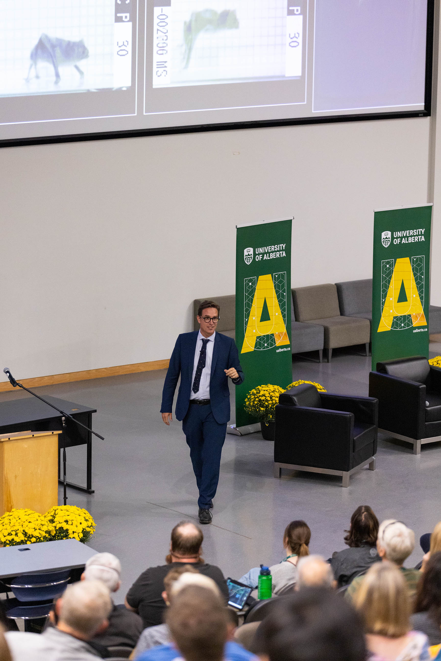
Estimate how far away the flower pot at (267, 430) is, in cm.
1650.5
